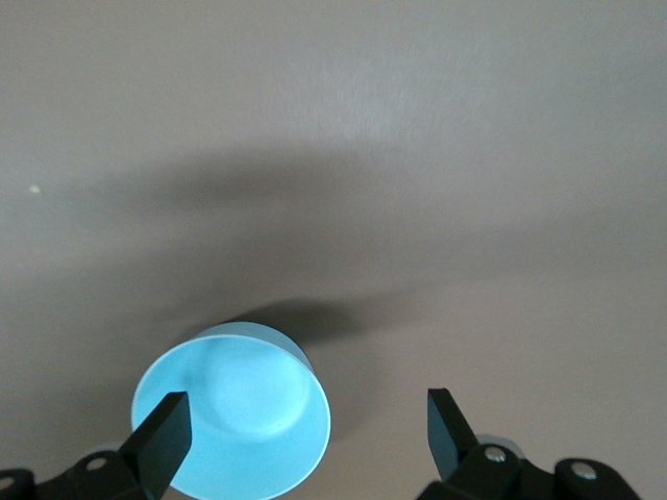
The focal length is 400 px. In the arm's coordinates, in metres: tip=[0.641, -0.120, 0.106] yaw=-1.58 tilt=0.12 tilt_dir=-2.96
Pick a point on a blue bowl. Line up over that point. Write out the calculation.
Blue bowl: at (261, 416)
Spot straight below the gripper: (314, 301)
Offset right in the image: about -0.041 m
Offset up in the image: about -0.088 m
Image right, in the arm's axes = (cos(yaw), sin(yaw)) = (cos(-1.58), sin(-1.58)) = (-0.009, -1.000)
Image up, in the arm's axes = (-sin(yaw), cos(yaw)) = (1.000, -0.009)
Move = offset right * image right + offset up * image up = -0.041 * (-0.009, -1.000) + (-0.088) * (1.000, -0.009) = (-0.088, 0.042) m
Goal = tip + move = (0.641, -0.120) + (-0.088, 0.042) = (0.553, -0.078) m
Distance to move = sqrt((-0.088)^2 + 0.042^2) = 0.098 m
Lined up to begin with (within 0.02 m)? 0.098 >= 0.02, so no
